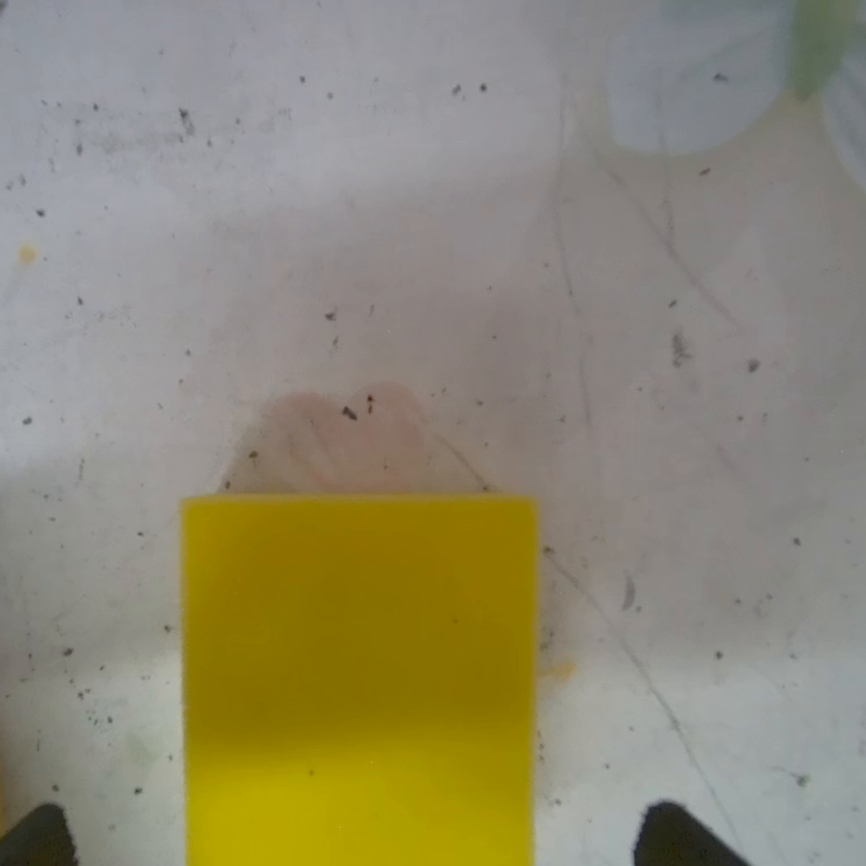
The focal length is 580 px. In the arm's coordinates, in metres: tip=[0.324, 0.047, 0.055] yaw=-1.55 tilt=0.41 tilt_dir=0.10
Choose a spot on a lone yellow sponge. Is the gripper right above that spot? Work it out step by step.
Lone yellow sponge: at (359, 719)
Where the gripper would land: (363, 767)
Error right in the image ≈ -0.001 m
Error up in the image ≈ 0.009 m
Image right, in the arm's axes = (cos(yaw), sin(yaw)) = (cos(-1.55), sin(-1.55)) = (0.021, -1.000)
Image up, in the arm's axes = (-sin(yaw), cos(yaw)) = (1.000, 0.021)
Move = error right × image right + error up × image up = -0.001 × (0.021, -1.000) + 0.009 × (1.000, 0.021) = (0.009, 0.001) m
Target = tip + move = (0.324, 0.047) + (0.009, 0.001) = (0.333, 0.048) m
Length of the move = √(0.009² + 0.001²) = 0.009 m
Lined up (within 0.02 m)? 0.009 < 0.02, so yes
